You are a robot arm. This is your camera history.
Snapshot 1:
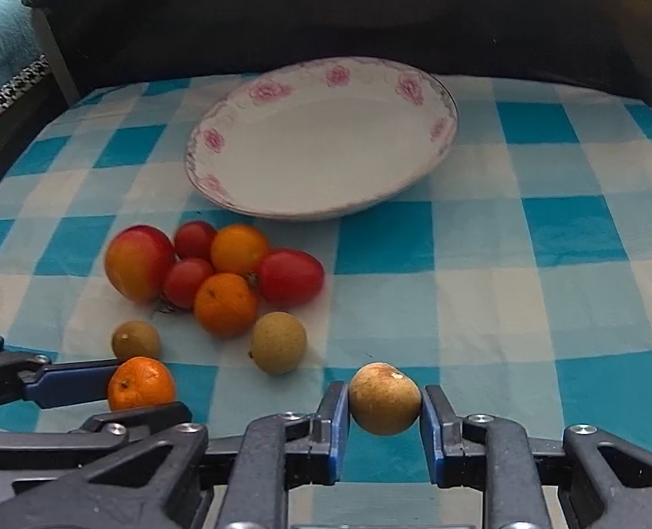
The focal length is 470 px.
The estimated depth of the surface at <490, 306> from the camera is 0.228 meters.
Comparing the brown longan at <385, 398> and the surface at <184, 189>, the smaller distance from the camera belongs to the brown longan at <385, 398>.
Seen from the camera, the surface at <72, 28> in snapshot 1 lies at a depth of 0.412 meters.
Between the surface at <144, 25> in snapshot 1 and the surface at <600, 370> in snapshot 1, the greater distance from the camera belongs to the surface at <144, 25> in snapshot 1.
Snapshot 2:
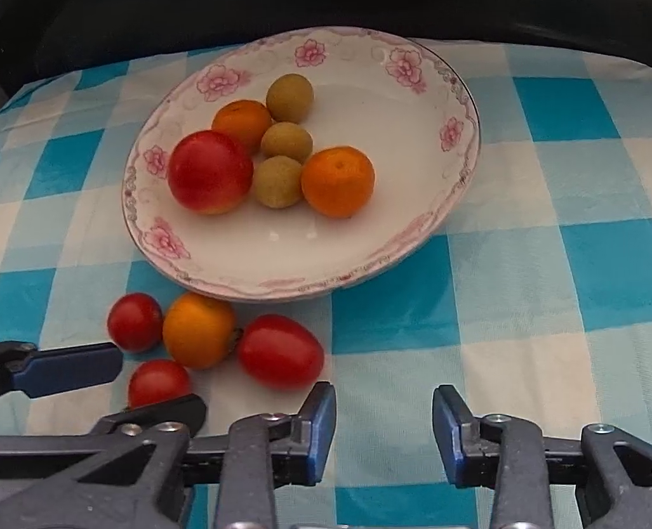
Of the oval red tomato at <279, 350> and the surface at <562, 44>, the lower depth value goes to the oval red tomato at <279, 350>.
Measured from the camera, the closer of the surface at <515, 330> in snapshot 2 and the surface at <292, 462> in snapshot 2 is the surface at <292, 462> in snapshot 2.
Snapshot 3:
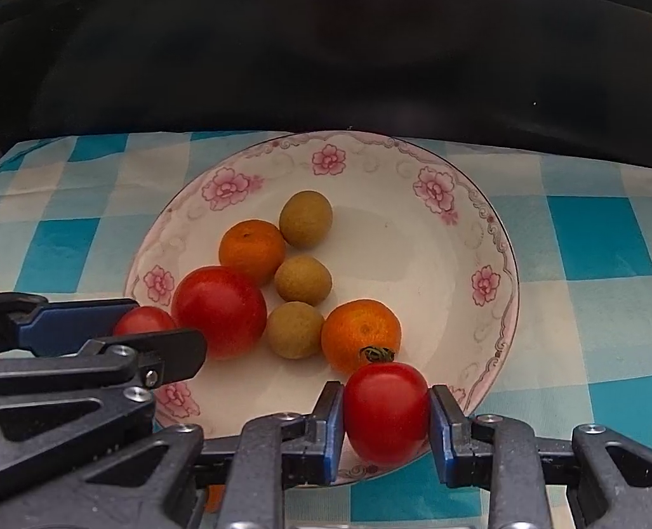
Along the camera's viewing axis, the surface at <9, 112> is 0.320 meters out.
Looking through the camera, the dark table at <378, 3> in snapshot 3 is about 0.205 meters away.
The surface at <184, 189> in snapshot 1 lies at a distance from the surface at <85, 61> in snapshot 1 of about 0.271 meters.
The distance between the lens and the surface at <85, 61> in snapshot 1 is 0.449 meters.
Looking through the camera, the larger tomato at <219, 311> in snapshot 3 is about 0.193 meters away.
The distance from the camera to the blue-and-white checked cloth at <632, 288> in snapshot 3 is 0.210 meters.
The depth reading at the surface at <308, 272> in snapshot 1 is 0.238 meters.
